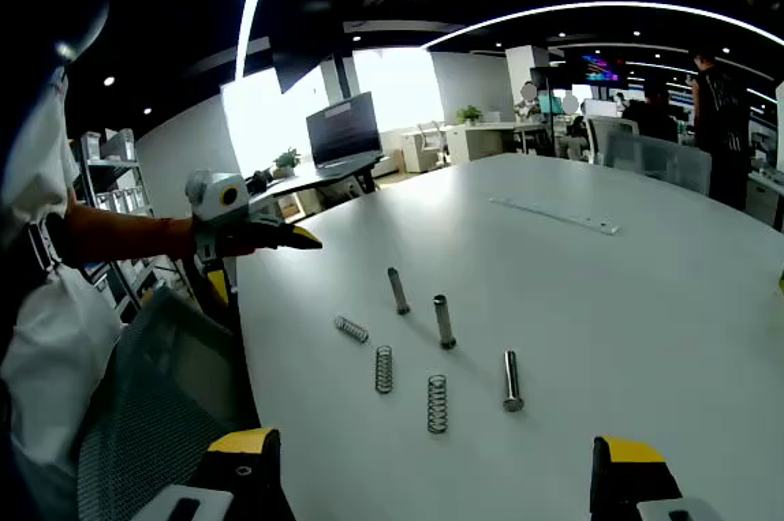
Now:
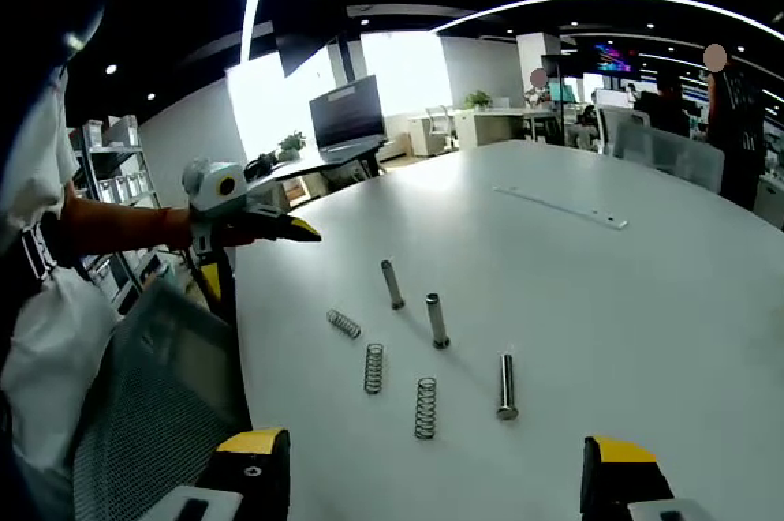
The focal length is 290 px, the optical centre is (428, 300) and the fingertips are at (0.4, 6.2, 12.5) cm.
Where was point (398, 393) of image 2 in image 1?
[407, 392]
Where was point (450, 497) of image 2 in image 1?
[462, 488]
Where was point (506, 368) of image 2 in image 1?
[509, 364]
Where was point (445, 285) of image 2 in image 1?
[447, 290]
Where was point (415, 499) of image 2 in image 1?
[429, 492]
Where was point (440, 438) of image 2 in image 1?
[450, 432]
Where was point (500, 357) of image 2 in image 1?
[504, 353]
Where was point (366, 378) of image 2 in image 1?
[377, 379]
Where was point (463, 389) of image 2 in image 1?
[470, 386]
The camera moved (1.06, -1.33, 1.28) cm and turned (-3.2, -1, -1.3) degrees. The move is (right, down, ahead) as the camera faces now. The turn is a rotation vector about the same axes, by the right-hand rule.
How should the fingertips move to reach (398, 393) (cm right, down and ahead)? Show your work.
Match in image 1: (407, 392)
Lens distortion: small
Corrected for the turn = (407, 392) rotated by (3.2, 1, 1.3) degrees = (411, 374)
Shift in y = 374 - 393 = -19 px
Pixels from centre = 374 - 300 = 74 px
Depth = (focal length * move down - pixels from centre * move ahead) / shift = (290 * (-1.33) - 74 * 1.28) / (-19) = (-385.7 - 94.72) / (-19) = -480.42 / (-19) = 25.3 cm
Right of the camera: about -2.7 cm
Down from the camera: about 8.5 cm
Offset = (right, down, depth) - fingertips = (-2.7, 8.5, 25.3) - (0.4, 6.2, 12.5) = (-3.1, 2.3, 12.8) cm
Between the fingers? no
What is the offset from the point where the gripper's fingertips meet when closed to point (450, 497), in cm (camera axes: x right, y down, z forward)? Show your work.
Match in image 1: (462, 488)
Lens distortion: too large to triangulate
Depth by eye: about 16.7 cm
Right of the camera: about 1.5 cm
Down from the camera: about 13.6 cm
Offset = (right, down, depth) - fingertips = (1.5, 13.6, 16.7) - (0.4, 6.2, 12.5) = (1.1, 7.4, 4.2) cm
Between the fingers? no
